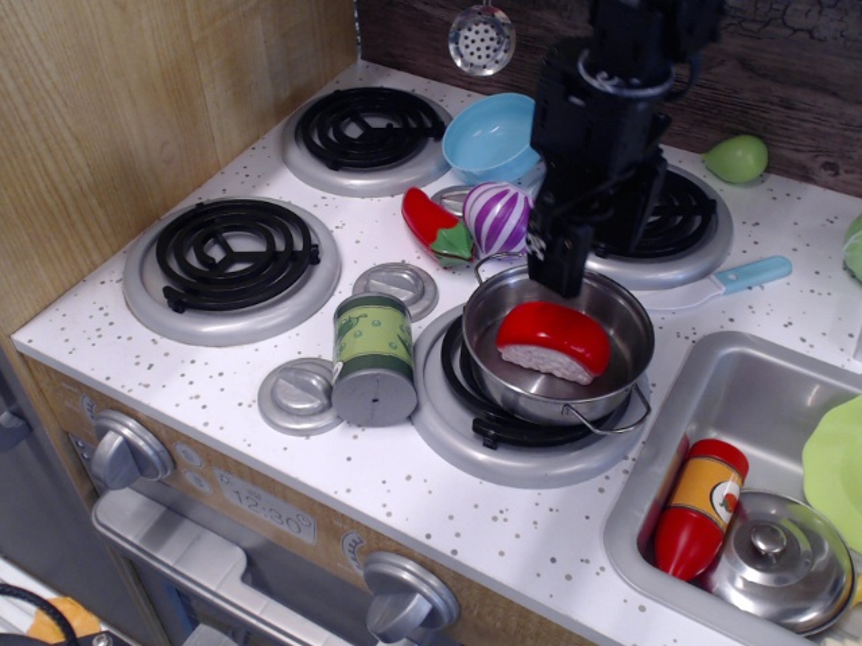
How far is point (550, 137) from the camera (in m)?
0.379
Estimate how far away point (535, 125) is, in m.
0.381
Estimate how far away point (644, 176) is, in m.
0.406
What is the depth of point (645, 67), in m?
0.330
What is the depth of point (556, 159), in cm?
37.6
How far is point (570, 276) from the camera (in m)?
0.386
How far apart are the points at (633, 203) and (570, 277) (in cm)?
6.4
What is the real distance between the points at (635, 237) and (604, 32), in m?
0.128
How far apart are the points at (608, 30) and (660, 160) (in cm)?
9.2
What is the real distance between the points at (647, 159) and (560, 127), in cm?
5.9
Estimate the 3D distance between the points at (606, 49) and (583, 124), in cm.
3.6
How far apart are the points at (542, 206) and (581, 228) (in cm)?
2.5
